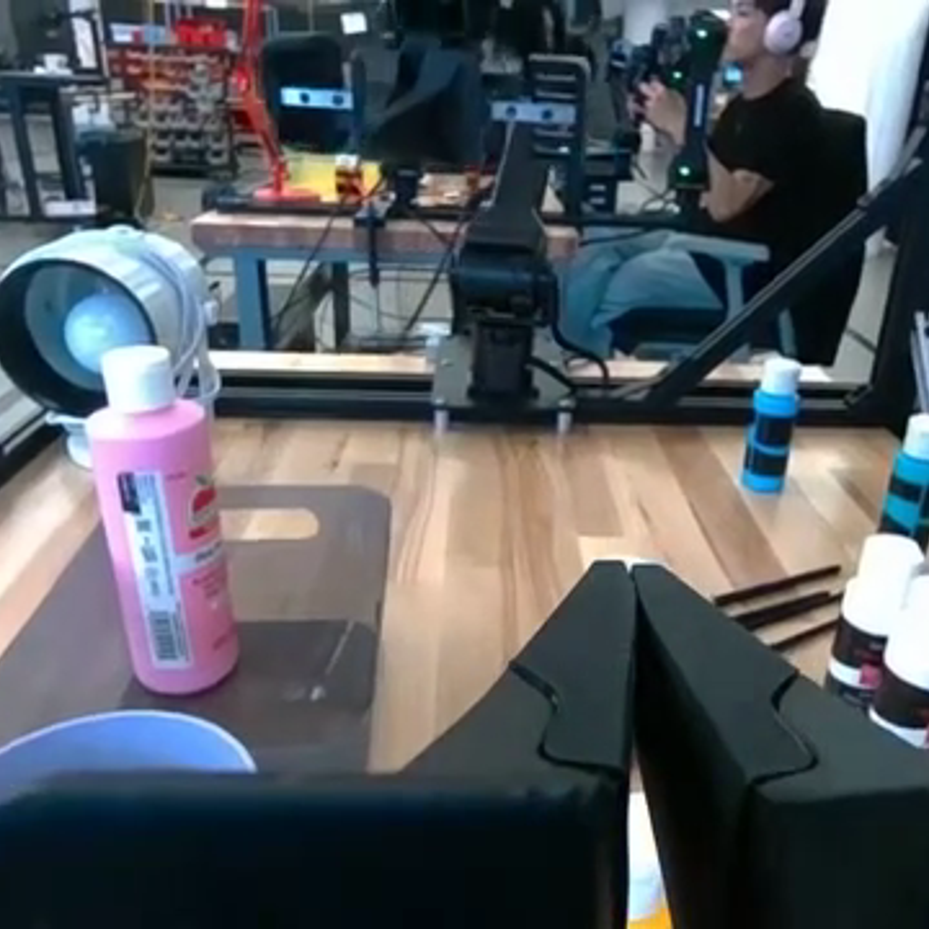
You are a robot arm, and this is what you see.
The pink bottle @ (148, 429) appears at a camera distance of 0.356 metres.
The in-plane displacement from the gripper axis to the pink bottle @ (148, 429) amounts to 0.184 metres to the left and 0.049 metres down.
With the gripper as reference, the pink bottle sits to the left.
